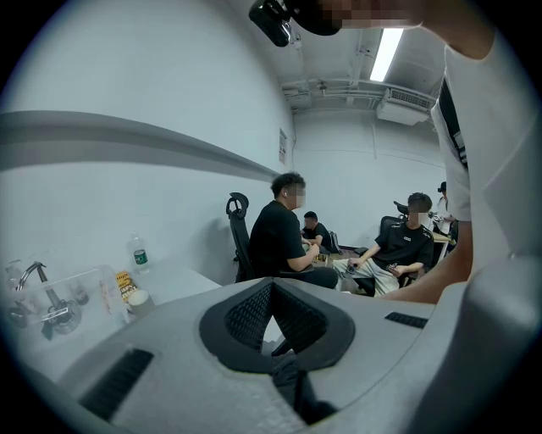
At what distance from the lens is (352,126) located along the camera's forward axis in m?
2.049

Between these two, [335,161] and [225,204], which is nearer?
[225,204]

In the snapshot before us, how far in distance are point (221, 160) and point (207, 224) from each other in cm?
56.8

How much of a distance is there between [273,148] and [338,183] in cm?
152.0

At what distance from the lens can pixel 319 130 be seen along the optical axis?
2.294 metres

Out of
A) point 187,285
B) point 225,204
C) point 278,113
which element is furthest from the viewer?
point 278,113

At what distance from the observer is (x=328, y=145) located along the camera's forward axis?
2301 mm

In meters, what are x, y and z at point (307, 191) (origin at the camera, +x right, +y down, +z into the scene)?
(0.756, -0.474, 2.601)

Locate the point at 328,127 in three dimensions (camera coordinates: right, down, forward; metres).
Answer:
(1.165, -1.798, 2.223)

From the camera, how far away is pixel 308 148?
2.445 meters

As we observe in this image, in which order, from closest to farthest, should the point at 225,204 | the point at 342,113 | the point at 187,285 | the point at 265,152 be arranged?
the point at 187,285 → the point at 225,204 → the point at 265,152 → the point at 342,113

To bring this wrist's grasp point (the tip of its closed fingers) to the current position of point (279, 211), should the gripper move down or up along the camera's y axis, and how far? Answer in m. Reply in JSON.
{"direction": "up", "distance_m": 0.074}

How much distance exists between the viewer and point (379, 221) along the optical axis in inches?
85.48

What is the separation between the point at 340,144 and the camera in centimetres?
221.7

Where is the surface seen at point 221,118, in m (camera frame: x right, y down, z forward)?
(-0.362, -0.697, 0.763)

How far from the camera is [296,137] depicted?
2481 mm

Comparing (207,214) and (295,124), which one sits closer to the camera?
(207,214)

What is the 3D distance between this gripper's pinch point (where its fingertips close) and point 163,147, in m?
0.915

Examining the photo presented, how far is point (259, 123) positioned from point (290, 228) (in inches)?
48.32

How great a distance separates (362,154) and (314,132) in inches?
42.52

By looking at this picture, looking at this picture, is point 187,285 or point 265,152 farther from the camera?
point 265,152

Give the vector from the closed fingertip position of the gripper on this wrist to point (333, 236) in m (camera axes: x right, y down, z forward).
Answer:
(1.253, 0.403, 2.350)

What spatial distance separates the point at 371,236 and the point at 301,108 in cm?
309.1

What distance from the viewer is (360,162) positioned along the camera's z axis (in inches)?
84.36

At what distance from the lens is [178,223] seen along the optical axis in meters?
0.742

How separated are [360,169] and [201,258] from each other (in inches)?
114.56

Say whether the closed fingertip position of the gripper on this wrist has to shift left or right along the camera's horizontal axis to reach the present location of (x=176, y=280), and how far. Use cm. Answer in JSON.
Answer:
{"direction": "left", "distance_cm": 47.7}
